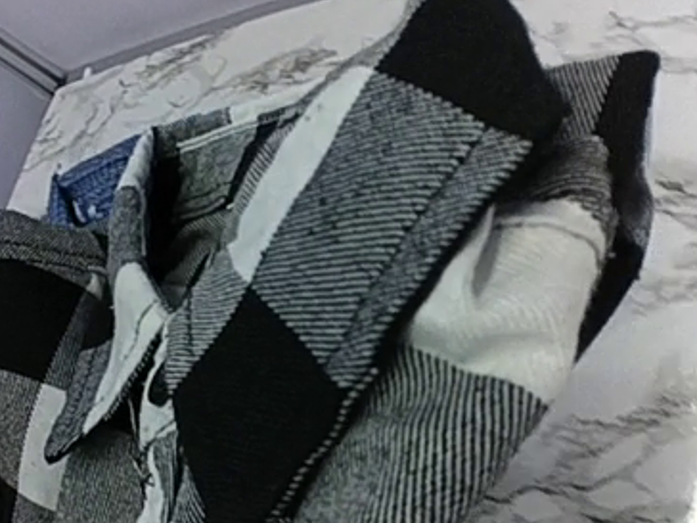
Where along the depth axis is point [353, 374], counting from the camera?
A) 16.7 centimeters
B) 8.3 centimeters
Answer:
B
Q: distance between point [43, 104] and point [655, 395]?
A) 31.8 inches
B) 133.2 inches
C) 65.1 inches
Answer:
A
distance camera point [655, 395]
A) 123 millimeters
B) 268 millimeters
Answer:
B
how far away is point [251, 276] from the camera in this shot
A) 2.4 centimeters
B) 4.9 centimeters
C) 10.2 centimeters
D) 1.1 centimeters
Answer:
C
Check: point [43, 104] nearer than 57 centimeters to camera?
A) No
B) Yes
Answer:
A
